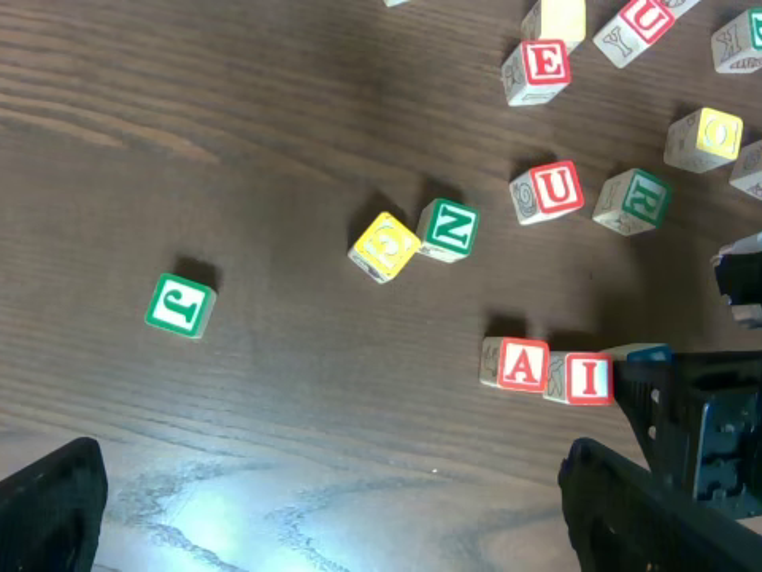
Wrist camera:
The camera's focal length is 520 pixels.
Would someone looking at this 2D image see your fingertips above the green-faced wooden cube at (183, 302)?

no

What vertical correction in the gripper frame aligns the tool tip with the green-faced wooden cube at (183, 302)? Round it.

down by 6 centimetres

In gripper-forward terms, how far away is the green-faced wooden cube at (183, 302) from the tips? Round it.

19 centimetres

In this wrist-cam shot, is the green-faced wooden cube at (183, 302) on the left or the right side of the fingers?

left

